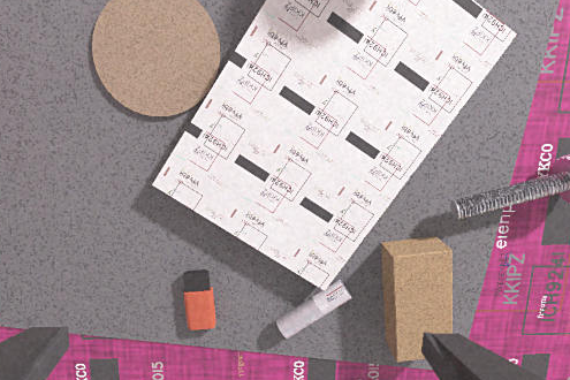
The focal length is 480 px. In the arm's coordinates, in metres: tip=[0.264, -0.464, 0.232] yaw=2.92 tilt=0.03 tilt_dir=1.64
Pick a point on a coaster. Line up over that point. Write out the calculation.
Coaster: at (156, 50)
Spot straight below the gripper: (247, 167)
Error right in the image ~ -0.069 m
Error up in the image ~ 0.083 m
Image right, in the arm's axes = (cos(yaw), sin(yaw)) = (cos(2.92), sin(2.92)) = (-0.976, 0.220)
Image up, in the arm's axes = (-sin(yaw), cos(yaw)) = (-0.220, -0.976)
Move = error right * image right + error up * image up = -0.069 * (-0.976, 0.220) + 0.083 * (-0.220, -0.976) = (0.049, -0.096) m
Goal = tip + move = (0.264, -0.464) + (0.049, -0.096) = (0.313, -0.560) m
Distance to move = sqrt(0.049**2 + (-0.096)**2) = 0.108 m
Already lined up (within 0.02 m)? 0.108 >= 0.02, so no
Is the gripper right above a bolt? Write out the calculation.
Bolt: at (564, 180)
Spot straight below the gripper: (247, 167)
Error right in the image ~ 0.242 m
Error up in the image ~ -0.004 m
Image right, in the arm's axes = (cos(yaw), sin(yaw)) = (cos(2.92), sin(2.92)) = (-0.976, 0.220)
Image up, in the arm's axes = (-sin(yaw), cos(yaw)) = (-0.220, -0.976)
Move = error right * image right + error up * image up = 0.242 * (-0.976, 0.220) + (-0.004) * (-0.220, -0.976) = (-0.235, 0.057) m
Goal = tip + move = (0.264, -0.464) + (-0.235, 0.057) = (0.029, -0.407) m
Distance to move = sqrt((-0.235)**2 + 0.057**2) = 0.242 m
Lined up (within 0.02 m)? 0.242 >= 0.02, so no
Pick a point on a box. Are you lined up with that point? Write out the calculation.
Box: at (416, 293)
Spot straight below the gripper: (247, 167)
Error right in the image ~ 0.134 m
Error up in the image ~ -0.095 m
Image right, in the arm's axes = (cos(yaw), sin(yaw)) = (cos(2.92), sin(2.92)) = (-0.976, 0.220)
Image up, in the arm's axes = (-sin(yaw), cos(yaw)) = (-0.220, -0.976)
Move = error right * image right + error up * image up = 0.134 * (-0.976, 0.220) + (-0.095) * (-0.220, -0.976) = (-0.110, 0.122) m
Goal = tip + move = (0.264, -0.464) + (-0.110, 0.122) = (0.154, -0.342) m
Distance to move = sqrt((-0.110)**2 + 0.122**2) = 0.164 m
Lined up (within 0.02 m)? 0.164 >= 0.02, so no
